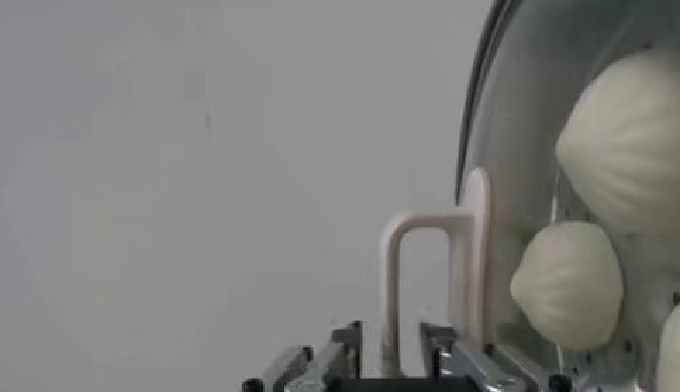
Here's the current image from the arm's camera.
The actual distance between pixel 299,105 and pixel 121,23 is close to 204 mm.
Measured from the camera, pixel 593,140 is 187 mm away.
The Euclidean distance from pixel 334,210 to pixel 369,209 measures 39 mm.
Pixel 369,209 appears at a camera distance of 515 mm.
From where the picture was taken, pixel 121,23 is about 512 mm away.
The distance from the camera to pixel 16,209 comes out to 529 mm.
